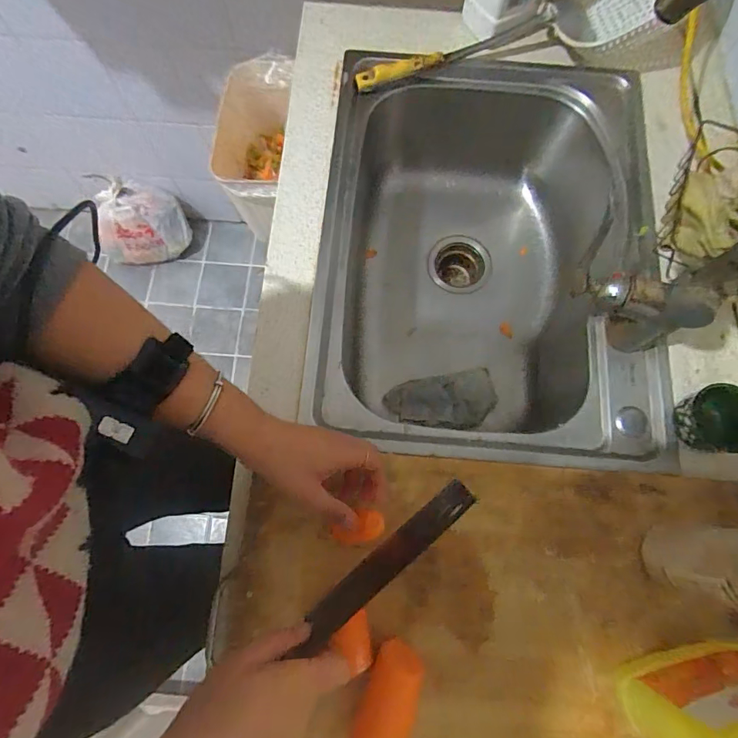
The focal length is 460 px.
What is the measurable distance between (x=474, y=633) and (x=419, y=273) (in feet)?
1.819

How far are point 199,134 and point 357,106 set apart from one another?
0.660 meters

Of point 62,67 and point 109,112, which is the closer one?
point 62,67

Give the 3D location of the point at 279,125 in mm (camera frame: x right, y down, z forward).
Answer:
(-170, -462, 868)

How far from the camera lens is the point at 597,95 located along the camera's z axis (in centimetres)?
64.9

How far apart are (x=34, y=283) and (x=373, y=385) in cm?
49.1

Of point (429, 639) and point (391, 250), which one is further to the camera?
point (391, 250)

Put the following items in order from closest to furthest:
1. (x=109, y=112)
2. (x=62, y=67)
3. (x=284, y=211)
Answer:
(x=284, y=211)
(x=62, y=67)
(x=109, y=112)

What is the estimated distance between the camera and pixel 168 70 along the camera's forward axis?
3.234ft

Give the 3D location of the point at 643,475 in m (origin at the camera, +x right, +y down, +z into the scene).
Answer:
(0.296, 0.115, 0.495)

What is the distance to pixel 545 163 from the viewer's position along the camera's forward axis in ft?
2.487

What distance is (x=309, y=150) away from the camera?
2.108 ft

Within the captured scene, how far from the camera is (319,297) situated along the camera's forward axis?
58.2cm

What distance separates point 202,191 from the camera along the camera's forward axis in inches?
53.10

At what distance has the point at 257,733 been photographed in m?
0.295

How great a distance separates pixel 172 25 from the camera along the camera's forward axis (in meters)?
0.886

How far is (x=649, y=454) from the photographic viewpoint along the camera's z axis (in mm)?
513

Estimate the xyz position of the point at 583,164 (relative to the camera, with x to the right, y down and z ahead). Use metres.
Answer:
(0.342, -0.326, 0.730)

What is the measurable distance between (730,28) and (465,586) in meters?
0.779

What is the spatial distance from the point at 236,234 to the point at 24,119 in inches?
22.72

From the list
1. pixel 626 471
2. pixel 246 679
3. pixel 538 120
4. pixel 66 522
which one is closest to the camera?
pixel 66 522

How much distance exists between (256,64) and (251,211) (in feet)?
0.820

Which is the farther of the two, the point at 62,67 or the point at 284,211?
the point at 62,67
